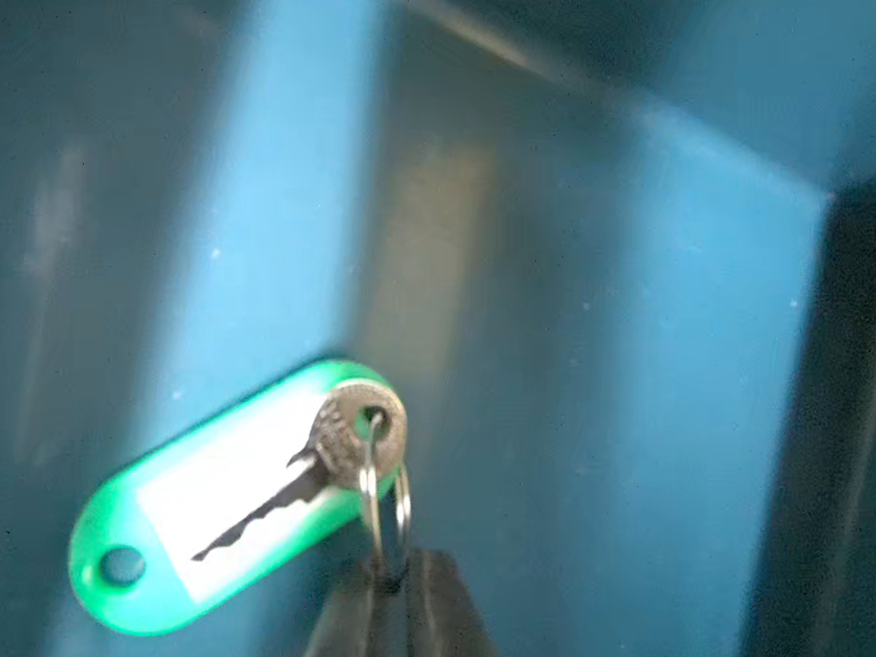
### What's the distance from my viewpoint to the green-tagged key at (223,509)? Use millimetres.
89

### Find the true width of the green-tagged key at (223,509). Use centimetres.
2.3

